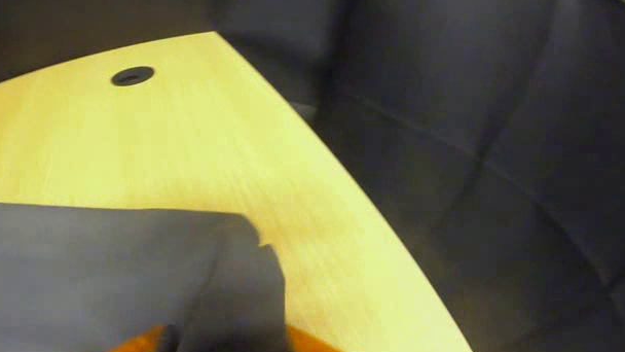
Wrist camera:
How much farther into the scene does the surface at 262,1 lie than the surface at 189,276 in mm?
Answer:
270 mm
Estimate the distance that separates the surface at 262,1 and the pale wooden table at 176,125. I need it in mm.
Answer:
299 mm
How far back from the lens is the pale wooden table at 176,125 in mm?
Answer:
243 mm
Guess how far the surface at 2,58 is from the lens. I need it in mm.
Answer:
279 mm
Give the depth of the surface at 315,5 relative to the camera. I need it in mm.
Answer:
426 mm
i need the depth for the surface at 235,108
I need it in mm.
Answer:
272 mm
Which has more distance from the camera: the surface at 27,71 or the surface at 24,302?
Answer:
the surface at 27,71
